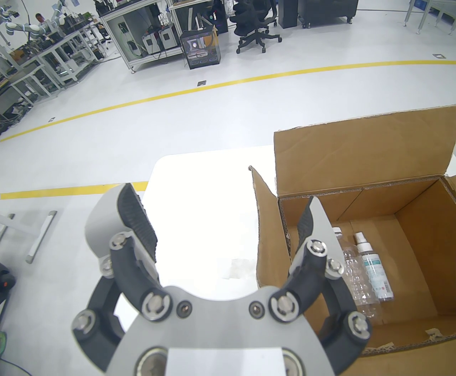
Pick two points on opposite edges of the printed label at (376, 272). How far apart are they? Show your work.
True size ≈ 8.4 cm
Endpoints: (369, 254), (386, 298)
Size in pixels = √((386 - 369)² + (298 - 254)²) = 47 px
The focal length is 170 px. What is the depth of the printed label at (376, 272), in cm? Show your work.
Distance from the camera = focal length × true size / size in pixels = 170 × 8.4 / 47 = 30.4 cm
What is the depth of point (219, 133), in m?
1.61
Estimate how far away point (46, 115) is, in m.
2.85
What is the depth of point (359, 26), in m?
2.40
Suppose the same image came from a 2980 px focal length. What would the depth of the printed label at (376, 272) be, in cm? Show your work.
Distance from the camera = focal length × true size / size in pixels = 2980 × 8.4 / 47 = 532.6 cm
